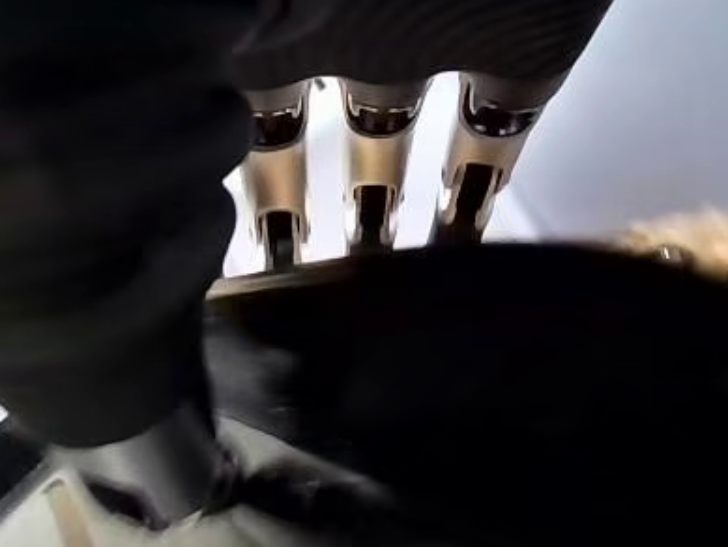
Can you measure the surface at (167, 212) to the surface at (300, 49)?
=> It comes to 1.2 inches.
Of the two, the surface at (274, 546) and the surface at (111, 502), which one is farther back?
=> The surface at (274, 546) is farther.
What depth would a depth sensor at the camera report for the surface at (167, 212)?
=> Close to 2.4 inches.
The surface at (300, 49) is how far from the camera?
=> It's 3.1 inches away.
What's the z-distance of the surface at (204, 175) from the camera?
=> It's about 2.5 inches away.
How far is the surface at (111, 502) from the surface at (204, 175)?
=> roughly 2.3 inches
